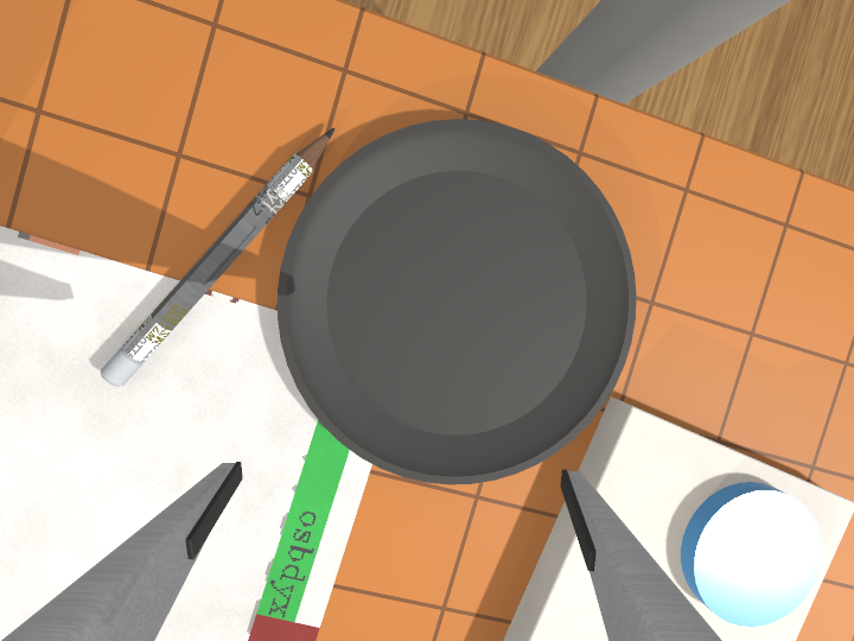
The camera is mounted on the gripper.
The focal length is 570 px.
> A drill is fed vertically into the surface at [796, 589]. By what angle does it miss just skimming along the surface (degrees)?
90
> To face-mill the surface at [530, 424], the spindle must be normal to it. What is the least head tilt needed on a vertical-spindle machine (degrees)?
23
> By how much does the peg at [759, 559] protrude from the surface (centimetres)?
0.9
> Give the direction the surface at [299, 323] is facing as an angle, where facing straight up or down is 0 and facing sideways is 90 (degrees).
29
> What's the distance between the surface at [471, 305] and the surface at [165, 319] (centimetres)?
11.1
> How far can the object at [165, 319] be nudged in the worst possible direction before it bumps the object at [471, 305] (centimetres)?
0.7
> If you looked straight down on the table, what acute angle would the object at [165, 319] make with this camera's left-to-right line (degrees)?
48
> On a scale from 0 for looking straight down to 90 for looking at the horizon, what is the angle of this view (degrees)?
9
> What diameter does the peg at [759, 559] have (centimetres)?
5.4
